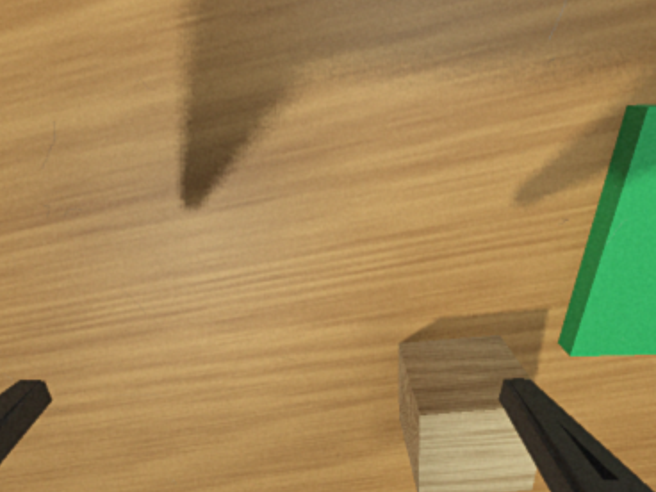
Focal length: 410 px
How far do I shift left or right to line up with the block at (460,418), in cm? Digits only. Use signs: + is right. +5.6
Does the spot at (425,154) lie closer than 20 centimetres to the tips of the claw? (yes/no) yes
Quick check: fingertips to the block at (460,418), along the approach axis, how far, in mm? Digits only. 29
